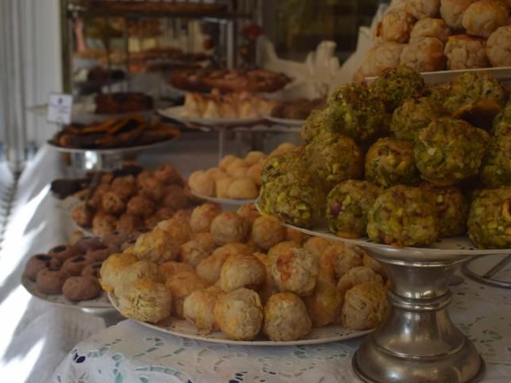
Question: How wide is the golden baked pastry seen at (239,314), for grasping purposes? Tell me briefly.
Answer: The golden baked pastry seen at (239,314): about 39 mm.

Question: What is the direct line distance between the cake stand base seen at (418,333) and the golden baked pastry seen at (239,314)? Tell me briefly.
Answer: Around 138 mm, point to point.

Question: Let me know the depth of the golden baked pastry seen at (239,314). Tell me briefly.
Answer: 884 mm or so.

